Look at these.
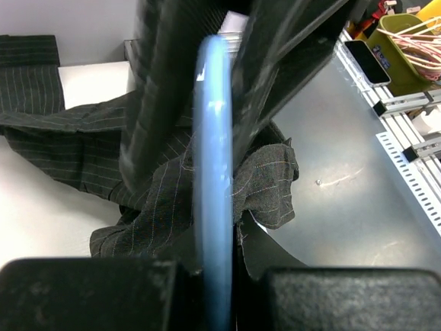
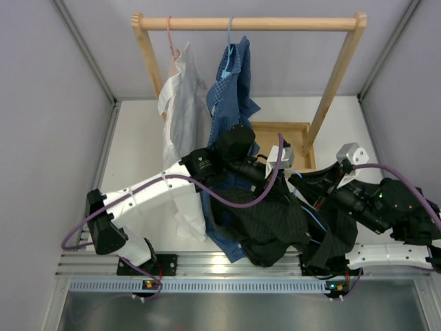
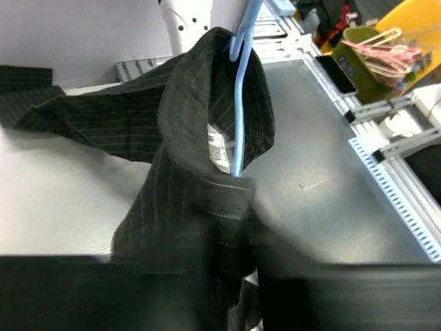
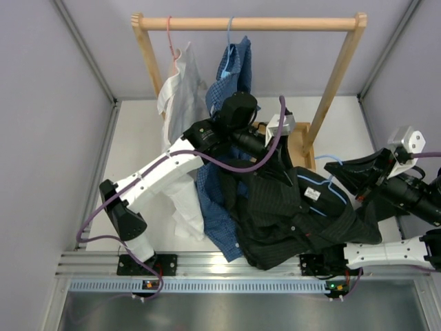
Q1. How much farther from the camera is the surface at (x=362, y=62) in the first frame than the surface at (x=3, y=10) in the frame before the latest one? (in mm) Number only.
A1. 280

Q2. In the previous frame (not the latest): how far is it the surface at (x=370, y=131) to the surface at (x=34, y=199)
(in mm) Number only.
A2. 770

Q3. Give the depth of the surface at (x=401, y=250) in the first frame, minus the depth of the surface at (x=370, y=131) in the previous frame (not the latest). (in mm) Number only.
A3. -247

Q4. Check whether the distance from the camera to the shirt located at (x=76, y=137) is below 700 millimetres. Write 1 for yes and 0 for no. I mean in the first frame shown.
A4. 1

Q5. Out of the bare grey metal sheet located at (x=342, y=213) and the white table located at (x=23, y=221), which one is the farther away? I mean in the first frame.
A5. bare grey metal sheet

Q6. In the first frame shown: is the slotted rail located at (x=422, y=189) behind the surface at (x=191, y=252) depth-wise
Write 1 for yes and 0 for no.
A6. 1

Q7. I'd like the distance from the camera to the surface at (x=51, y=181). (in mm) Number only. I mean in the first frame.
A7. 453

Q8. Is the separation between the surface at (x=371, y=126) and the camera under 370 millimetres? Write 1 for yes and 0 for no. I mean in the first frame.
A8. 0

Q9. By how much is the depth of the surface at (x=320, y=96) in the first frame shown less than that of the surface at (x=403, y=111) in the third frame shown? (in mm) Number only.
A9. 181

